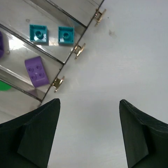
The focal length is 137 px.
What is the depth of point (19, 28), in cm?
27.6
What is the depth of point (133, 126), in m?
0.094
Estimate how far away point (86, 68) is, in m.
0.317
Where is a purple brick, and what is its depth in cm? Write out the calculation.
Pixel: (36, 71)
Endpoints: (31, 57), (41, 85)
Span in the image = √((41 - 31)² + (85 - 57)²) = 30 px
True span ≈ 6.0 cm
Distance = focal length · true span / span in the image = 137 · 6.0 / 30 = 27.4 cm
